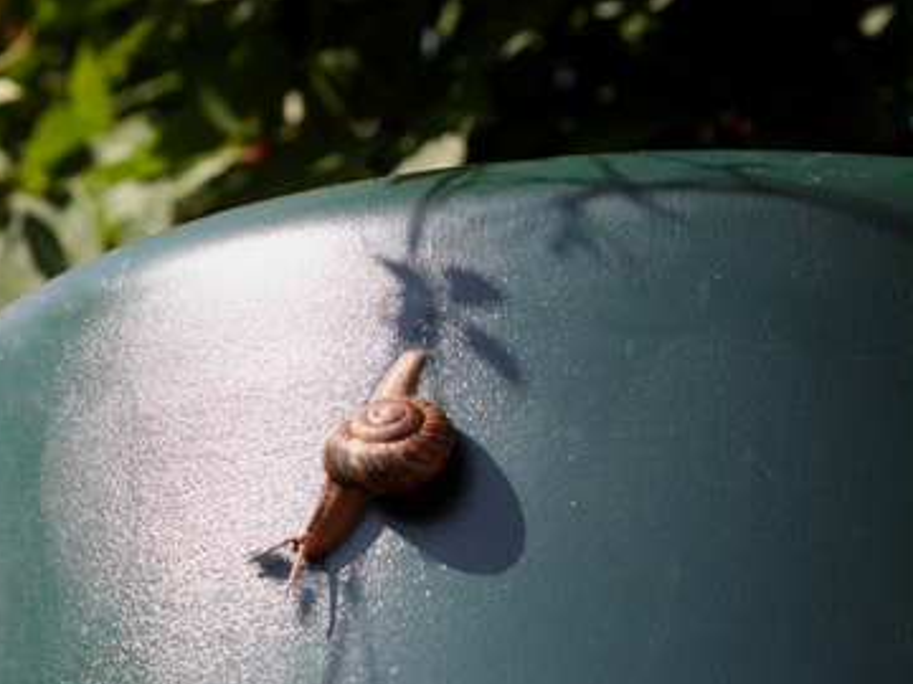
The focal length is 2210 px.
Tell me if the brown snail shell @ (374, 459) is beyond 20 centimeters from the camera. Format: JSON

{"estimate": true}

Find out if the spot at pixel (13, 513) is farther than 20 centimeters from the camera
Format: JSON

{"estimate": true}

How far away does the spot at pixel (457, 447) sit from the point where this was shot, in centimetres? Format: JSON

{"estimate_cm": 49.5}

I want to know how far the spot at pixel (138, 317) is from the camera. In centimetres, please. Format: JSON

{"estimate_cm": 54.3}

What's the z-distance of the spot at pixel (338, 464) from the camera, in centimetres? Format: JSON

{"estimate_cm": 48.9}

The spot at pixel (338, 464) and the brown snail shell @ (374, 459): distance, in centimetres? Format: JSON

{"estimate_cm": 1.0}

